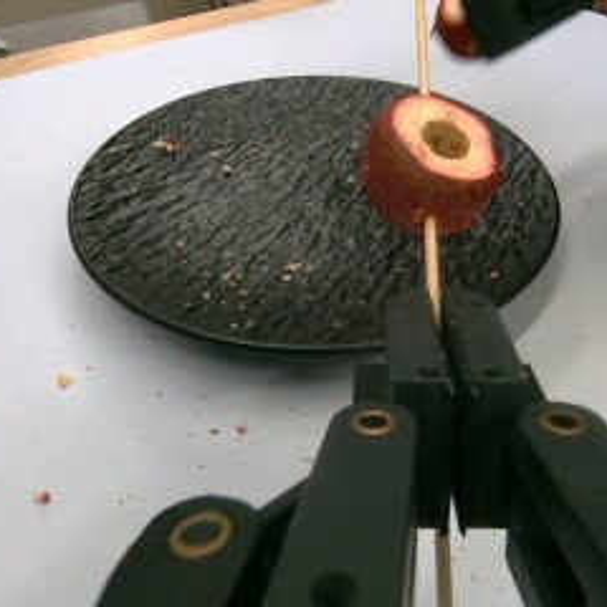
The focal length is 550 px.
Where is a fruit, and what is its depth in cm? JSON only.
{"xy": [433, 170], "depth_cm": 9.4}
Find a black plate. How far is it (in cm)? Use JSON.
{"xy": [231, 236], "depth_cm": 22.9}
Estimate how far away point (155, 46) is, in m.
0.389
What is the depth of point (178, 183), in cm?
24.9
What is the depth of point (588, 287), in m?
0.234
